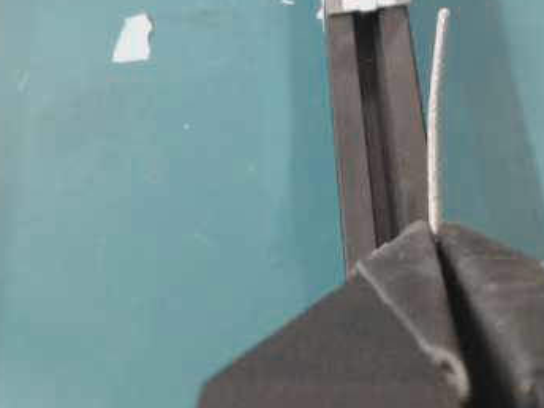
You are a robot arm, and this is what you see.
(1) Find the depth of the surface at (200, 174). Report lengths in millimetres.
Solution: 270 millimetres
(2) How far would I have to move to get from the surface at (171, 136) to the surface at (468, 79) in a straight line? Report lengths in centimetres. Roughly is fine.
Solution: 8 centimetres
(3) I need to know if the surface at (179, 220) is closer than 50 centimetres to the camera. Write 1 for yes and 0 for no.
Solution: 1
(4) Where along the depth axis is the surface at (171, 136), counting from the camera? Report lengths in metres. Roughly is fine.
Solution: 0.28 metres
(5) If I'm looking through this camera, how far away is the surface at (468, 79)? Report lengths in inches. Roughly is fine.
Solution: 11 inches
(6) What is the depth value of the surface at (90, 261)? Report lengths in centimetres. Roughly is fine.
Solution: 26 centimetres
